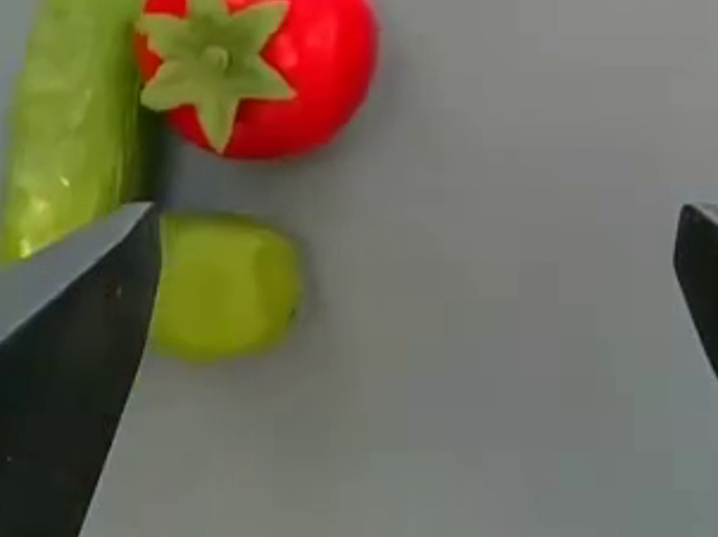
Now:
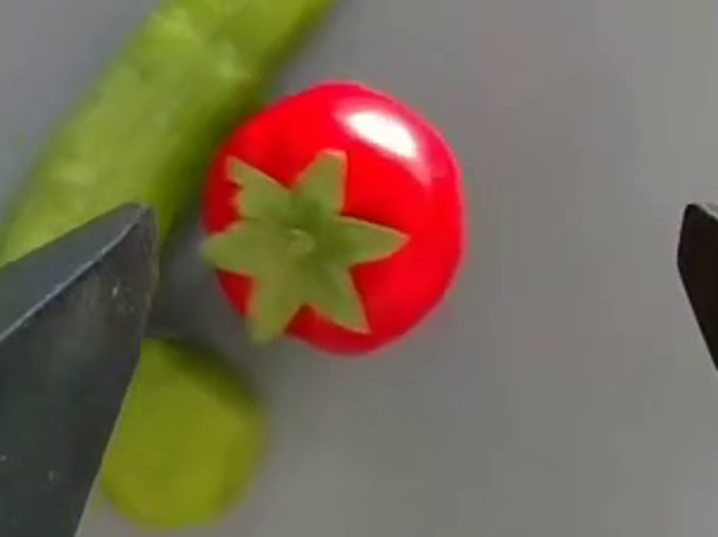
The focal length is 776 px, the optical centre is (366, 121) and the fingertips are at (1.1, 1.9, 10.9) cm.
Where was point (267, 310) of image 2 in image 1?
[214, 125]
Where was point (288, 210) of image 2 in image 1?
[192, 33]
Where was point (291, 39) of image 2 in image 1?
out of view
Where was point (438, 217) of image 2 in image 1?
out of view
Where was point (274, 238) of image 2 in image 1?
[196, 64]
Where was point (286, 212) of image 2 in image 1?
[192, 36]
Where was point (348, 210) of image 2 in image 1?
[234, 7]
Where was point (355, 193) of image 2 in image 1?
out of view
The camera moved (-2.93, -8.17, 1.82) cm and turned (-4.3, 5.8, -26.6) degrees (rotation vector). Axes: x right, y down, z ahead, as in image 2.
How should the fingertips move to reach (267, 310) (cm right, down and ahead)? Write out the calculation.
Match in image 1: (214, 125)
Lens distortion: small
Corrected for the turn = (214, 125) rotated by (4.3, -5.8, 26.6) degrees = (161, -21)
Disparity in y = -21 - 310 = -331 px
Pixels from centre = -21 - 121 = -142 px
Depth = (focal length * move down - pixels from centre * move ahead) / disparity = (776 * (-8.17) - (-142) * 1.82) / (-331) = (-6339.92 - (-258.44)) / (-331) = -6081.48 / (-331) = 18.4 cm
Right of the camera = (x - centre x) * depth / focal length = (267 - 366) * 18.4 / 776 = -2.3 cm
Down from the camera = (y - centre y) * depth / focal length = (310 - 121) * 18.4 / 776 = 4.5 cm
From the fingertips = (right, down, depth) - fingertips = (-2.3, 4.5, 18.4) - (1.1, 1.9, 10.9) = (-3.4, 2.6, 7.5) cm
Between the fingers? no
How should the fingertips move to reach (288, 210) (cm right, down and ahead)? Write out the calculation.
Match in image 1: (192, 33)
Lens distortion: small
Corrected for the turn = (192, 33) rotated by (4.3, -5.8, 26.6) degrees = (181, -118)
Disparity in y = -118 - 210 = -328 px
Pixels from centre = -118 - 121 = -239 px
Depth = (focal length * move down - pixels from centre * move ahead) / disparity = (776 * (-8.17) - (-239) * 1.82) / (-328) = (-6339.92 - (-434.98)) / (-328) = -5904.94 / (-328) = 18.0 cm
Right of the camera = (x - centre x) * depth / focal length = (288 - 366) * 18.0 / 776 = -1.8 cm
Down from the camera = (y - centre y) * depth / focal length = (210 - 121) * 18.0 / 776 = 2.1 cm
From the fingertips = (right, down, depth) - fingertips = (-1.8, 2.1, 18.0) - (1.1, 1.9, 10.9) = (-2.9, 0.2, 7.1) cm
Between the fingers? no
